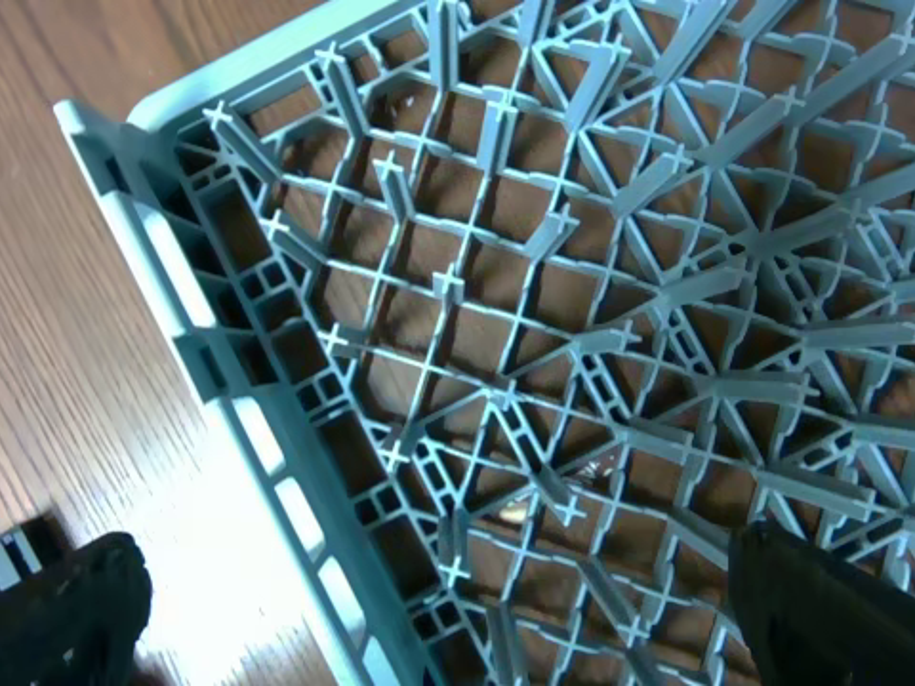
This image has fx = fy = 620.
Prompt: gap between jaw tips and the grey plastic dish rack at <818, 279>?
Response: roughly 12.3 inches

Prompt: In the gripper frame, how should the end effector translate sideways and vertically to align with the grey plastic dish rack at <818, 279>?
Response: right by 8.1 inches, then down by 1.5 inches

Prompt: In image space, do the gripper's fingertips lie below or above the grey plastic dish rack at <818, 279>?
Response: below

